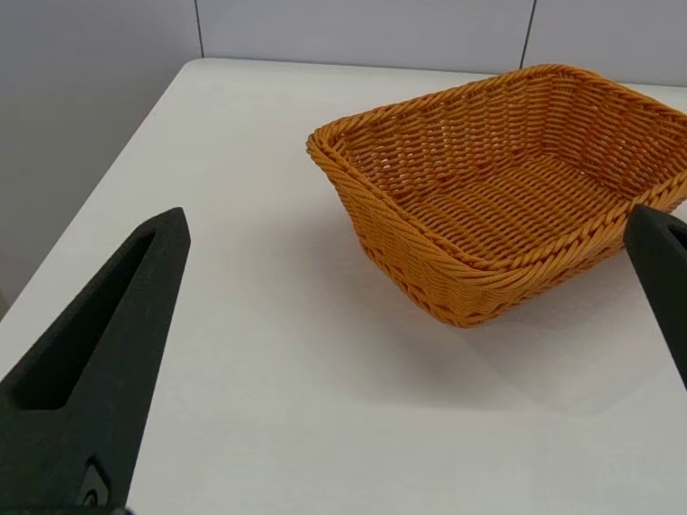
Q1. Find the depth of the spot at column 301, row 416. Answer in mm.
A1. Roughly 328 mm

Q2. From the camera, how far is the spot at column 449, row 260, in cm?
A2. Roughly 32.2 cm

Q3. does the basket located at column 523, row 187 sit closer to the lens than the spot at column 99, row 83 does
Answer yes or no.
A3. Yes

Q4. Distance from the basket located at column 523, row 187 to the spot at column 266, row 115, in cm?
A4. Roughly 25.9 cm

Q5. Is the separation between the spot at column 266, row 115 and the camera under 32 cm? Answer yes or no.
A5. No

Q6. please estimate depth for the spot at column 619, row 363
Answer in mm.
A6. Roughly 364 mm

